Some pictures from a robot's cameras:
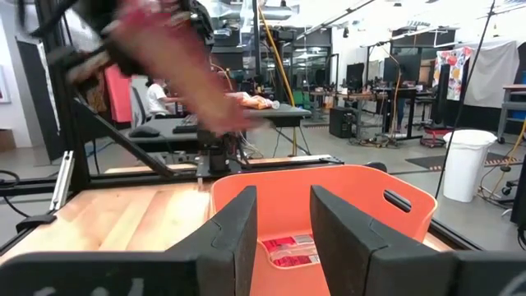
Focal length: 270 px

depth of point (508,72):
12.7 feet
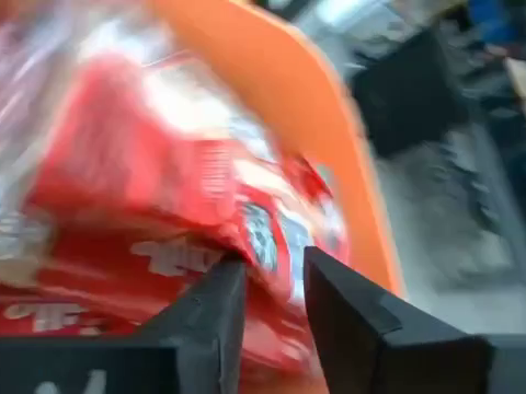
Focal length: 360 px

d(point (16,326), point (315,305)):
0.3 feet
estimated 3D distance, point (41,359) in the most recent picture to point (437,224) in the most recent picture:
9.0 feet
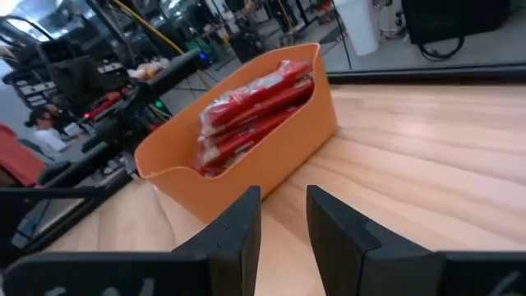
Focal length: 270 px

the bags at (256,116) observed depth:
1.1 feet
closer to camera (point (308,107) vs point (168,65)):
point (308,107)
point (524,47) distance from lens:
5.3 feet
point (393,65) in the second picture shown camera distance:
6.9 feet
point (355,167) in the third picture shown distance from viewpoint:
1.0 feet
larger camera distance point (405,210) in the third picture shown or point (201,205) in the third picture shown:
point (201,205) in the third picture shown
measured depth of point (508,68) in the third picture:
1.0 feet
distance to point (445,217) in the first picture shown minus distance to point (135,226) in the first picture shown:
5.5 feet
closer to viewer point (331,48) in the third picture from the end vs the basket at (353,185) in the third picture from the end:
the basket at (353,185) in the third picture from the end
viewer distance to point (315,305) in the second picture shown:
0.3 feet
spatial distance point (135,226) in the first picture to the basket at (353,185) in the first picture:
1.4 feet
